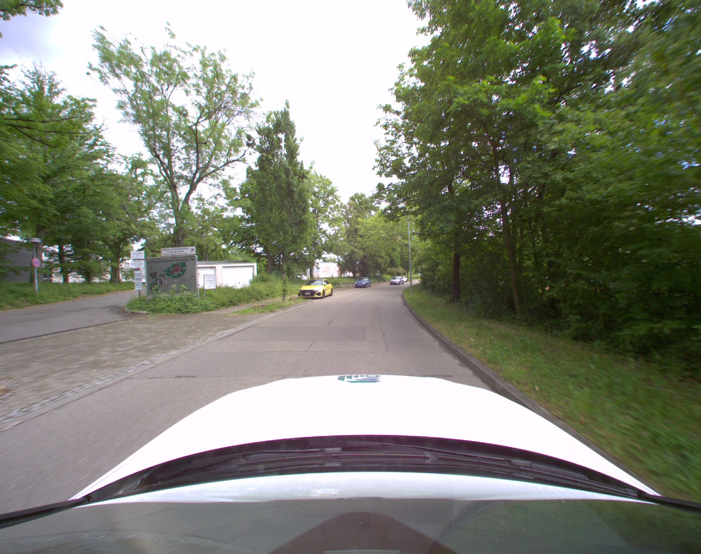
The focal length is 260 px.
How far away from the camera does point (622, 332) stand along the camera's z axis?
152 inches

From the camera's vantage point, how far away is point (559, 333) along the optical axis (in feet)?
18.4

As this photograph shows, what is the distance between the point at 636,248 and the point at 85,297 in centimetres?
3244

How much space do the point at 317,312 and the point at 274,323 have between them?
3.19 meters

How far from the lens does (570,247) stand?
17.6ft

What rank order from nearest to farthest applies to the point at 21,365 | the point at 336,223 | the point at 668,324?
the point at 668,324, the point at 21,365, the point at 336,223

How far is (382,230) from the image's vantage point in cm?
3139

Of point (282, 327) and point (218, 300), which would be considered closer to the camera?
point (282, 327)

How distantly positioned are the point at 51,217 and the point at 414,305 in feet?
84.2

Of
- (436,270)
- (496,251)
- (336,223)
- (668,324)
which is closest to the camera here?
(668,324)

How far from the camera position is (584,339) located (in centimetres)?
533

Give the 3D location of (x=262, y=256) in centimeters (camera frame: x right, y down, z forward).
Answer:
(-1179, -235, 3339)

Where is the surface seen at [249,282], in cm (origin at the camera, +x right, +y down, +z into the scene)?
(-857, 59, 2117)

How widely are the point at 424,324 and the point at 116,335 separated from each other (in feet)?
29.6

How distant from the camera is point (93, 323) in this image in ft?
32.8

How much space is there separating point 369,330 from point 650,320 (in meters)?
5.53

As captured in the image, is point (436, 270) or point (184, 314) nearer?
point (184, 314)

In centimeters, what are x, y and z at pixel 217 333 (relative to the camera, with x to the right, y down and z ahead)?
(-392, 163, 746)

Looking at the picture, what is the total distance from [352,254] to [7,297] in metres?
37.2

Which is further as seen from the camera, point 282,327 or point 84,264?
point 84,264

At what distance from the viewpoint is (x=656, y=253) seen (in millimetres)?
3990

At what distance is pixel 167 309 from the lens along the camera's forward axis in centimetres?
1219

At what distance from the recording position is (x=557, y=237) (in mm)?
5540
